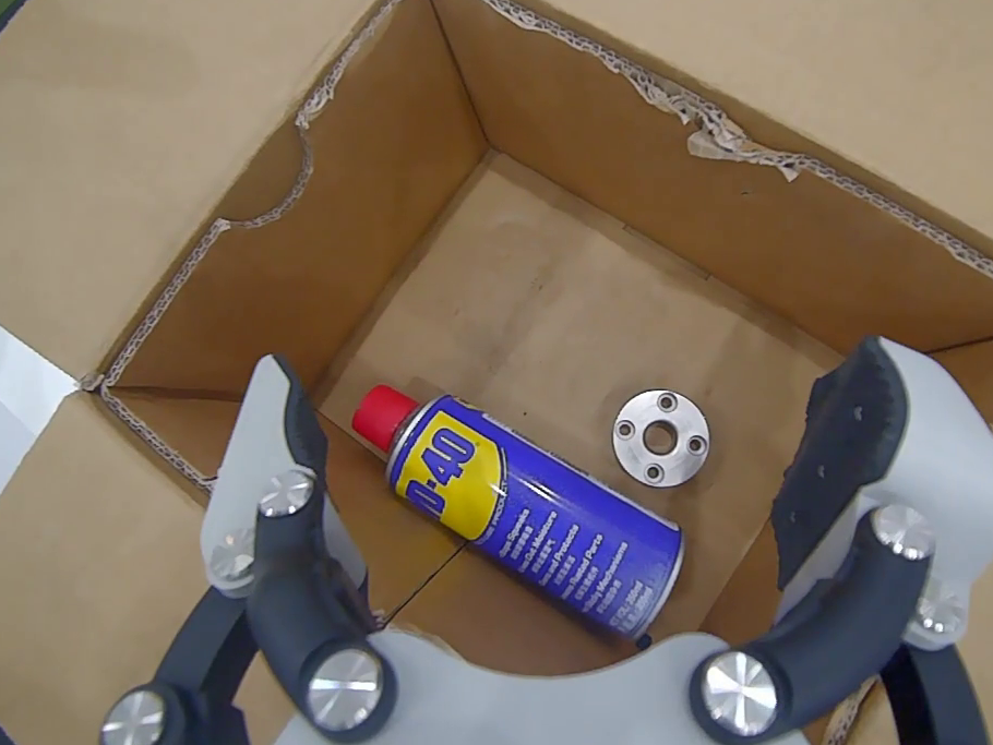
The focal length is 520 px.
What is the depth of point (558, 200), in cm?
36.2
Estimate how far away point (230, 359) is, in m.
0.262
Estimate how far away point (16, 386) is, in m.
0.370
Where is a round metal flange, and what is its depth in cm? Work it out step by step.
Location: (658, 430)
Edges: (661, 389), (661, 487)
Size in the image = 487 − 389 = 98 px
True size ≈ 5.8 cm
Depth = focal length × true size / size in the image = 520 × 5.8 / 98 = 30.8 cm
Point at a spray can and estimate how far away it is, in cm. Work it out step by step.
Location: (542, 518)
Edges: (356, 411), (668, 593)
Size in the image = √((668 − 356)² + (593 − 411)²) = 361 px
True size ≈ 19.5 cm
Depth = focal length × true size / size in the image = 520 × 19.5 / 361 = 28.1 cm
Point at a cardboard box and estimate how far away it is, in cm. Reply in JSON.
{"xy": [702, 101], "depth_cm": 20.6}
